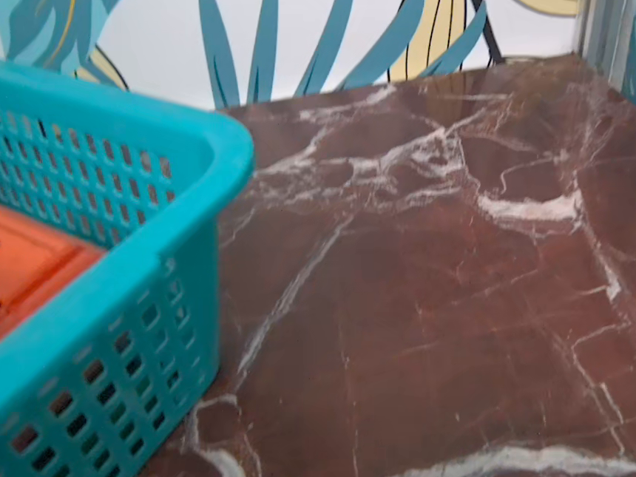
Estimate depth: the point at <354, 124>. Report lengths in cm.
Approx. 39.3cm.
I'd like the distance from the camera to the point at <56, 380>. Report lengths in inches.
Approx. 6.1in.
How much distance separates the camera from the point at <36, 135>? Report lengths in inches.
Approx. 10.2in.
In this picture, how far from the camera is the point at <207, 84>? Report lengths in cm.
Approx. 47.3cm.
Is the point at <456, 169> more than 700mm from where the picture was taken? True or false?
False.
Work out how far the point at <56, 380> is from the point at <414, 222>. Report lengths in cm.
Approx. 19.7cm.
